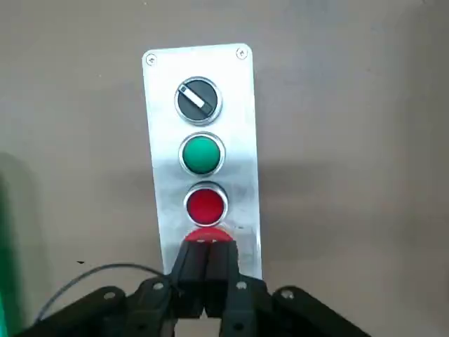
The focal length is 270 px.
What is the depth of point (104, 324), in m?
0.092
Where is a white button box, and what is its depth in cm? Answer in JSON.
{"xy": [239, 161], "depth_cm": 18.1}
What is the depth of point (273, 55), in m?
0.235
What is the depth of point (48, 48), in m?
0.238
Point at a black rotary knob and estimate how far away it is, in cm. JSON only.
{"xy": [196, 100], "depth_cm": 16.4}
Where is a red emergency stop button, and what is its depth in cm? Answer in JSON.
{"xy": [208, 235], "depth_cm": 17.4}
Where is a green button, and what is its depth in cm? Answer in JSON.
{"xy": [200, 154], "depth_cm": 17.2}
